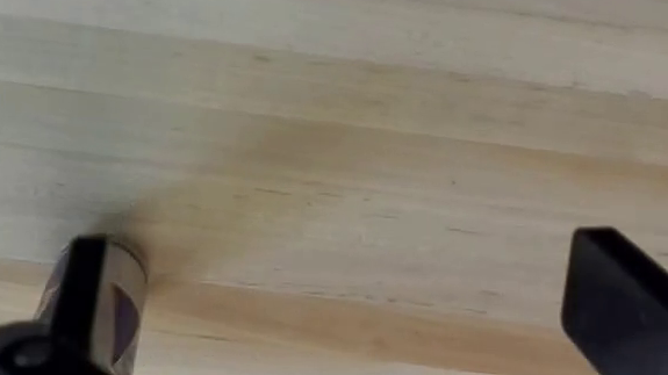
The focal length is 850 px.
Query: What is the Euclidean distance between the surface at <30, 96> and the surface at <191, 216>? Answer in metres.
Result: 0.109m
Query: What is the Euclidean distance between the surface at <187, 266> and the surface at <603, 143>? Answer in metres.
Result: 0.234m
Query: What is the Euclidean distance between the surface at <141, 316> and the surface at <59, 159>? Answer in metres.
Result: 0.103m
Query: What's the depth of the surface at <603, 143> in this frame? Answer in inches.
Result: 19.2in
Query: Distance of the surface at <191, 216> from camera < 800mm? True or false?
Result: True
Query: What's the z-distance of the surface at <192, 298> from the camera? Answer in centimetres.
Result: 47.9cm
